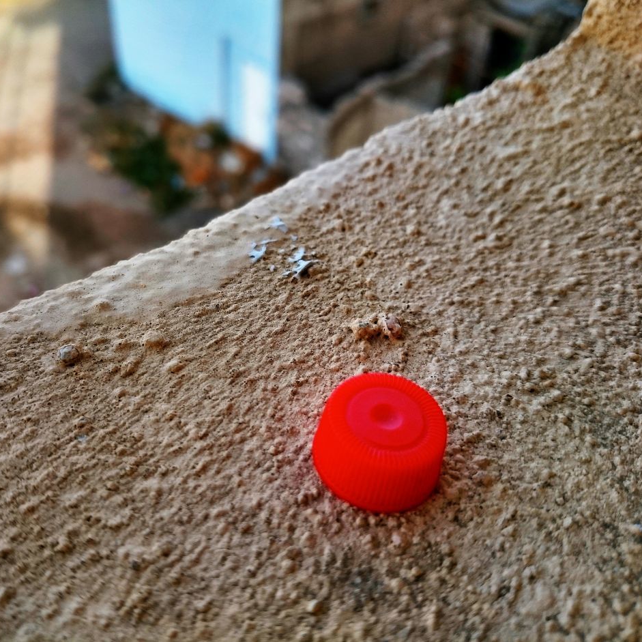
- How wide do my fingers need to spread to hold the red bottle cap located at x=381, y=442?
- About 30 mm across.
